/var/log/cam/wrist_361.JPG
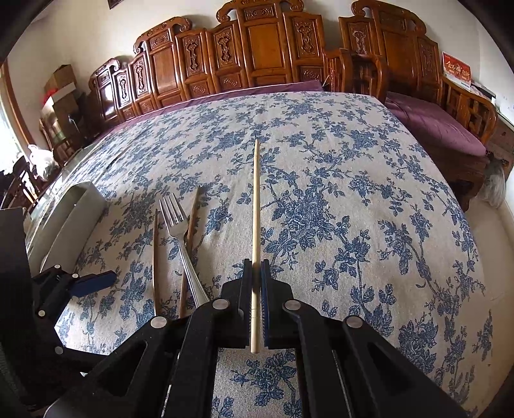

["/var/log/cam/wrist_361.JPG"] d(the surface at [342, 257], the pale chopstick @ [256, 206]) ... 8.8 cm
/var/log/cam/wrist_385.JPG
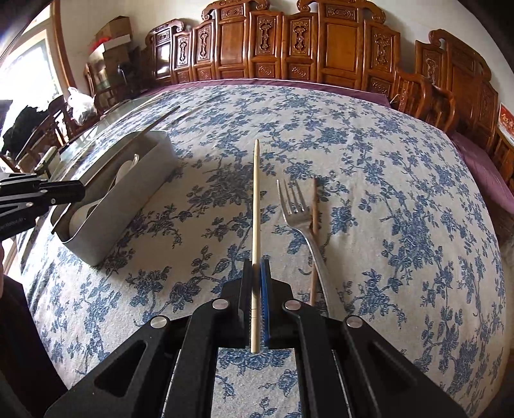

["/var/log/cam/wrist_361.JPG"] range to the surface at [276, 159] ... 26.7 cm
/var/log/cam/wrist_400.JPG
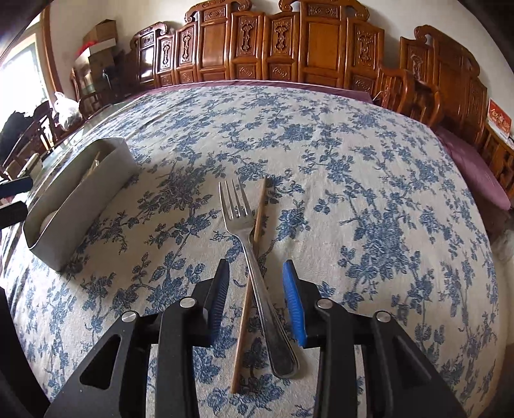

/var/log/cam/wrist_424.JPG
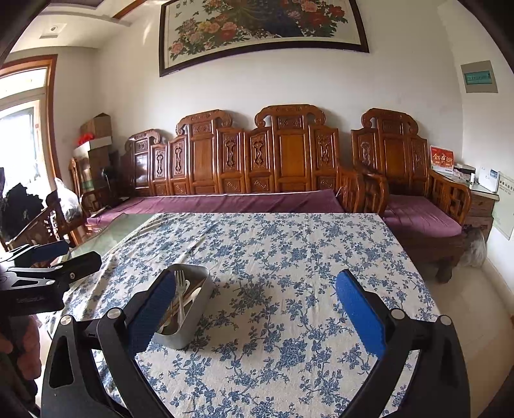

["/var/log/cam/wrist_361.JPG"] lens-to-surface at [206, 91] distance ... 105.6 cm
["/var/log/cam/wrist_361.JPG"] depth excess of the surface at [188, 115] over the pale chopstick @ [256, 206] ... 33.0 cm
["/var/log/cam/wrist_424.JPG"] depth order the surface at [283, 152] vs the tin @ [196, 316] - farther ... the surface at [283, 152]
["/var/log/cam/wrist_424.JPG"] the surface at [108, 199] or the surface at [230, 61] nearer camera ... the surface at [230, 61]
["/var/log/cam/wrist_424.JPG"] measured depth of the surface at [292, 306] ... 39.1 cm
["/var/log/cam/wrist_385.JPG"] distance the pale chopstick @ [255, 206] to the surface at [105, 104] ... 191.4 cm
